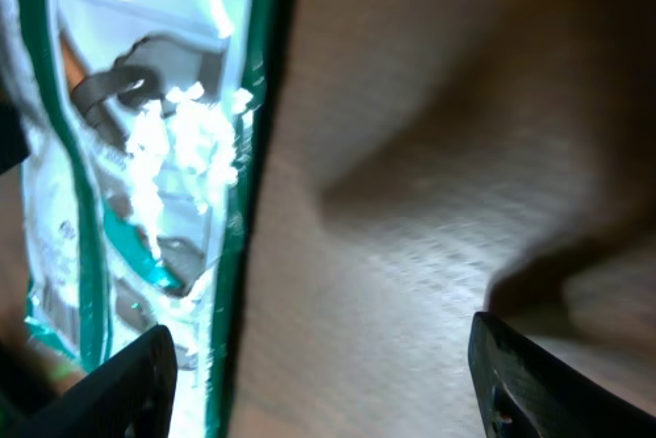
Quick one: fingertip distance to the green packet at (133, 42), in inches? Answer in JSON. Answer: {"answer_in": 3.9}
